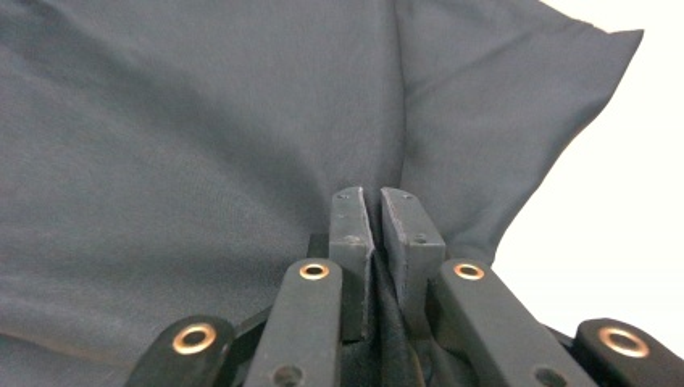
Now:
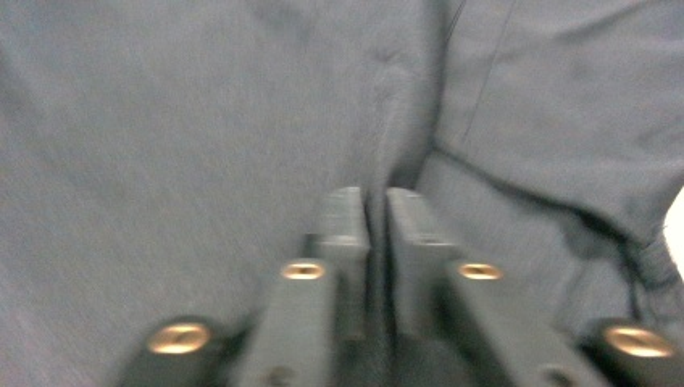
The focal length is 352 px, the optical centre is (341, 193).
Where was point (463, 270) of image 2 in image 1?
on the gripper
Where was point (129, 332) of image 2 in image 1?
out of view
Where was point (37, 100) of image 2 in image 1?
out of view
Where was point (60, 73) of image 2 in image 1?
out of view
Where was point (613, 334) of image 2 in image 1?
on the gripper
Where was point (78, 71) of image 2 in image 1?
out of view
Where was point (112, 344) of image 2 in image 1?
out of view
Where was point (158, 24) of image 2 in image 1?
out of view
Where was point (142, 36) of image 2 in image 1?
out of view
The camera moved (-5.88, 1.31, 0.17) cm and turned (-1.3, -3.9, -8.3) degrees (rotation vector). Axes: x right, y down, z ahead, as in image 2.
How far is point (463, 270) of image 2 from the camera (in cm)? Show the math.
Same point in image 1: it moves with the camera, so can't triangulate
Depth ~ 7.1 cm
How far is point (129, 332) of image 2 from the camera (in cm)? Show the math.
Same point in image 1: out of view, so can't triangulate
Depth ~ 10.4 cm
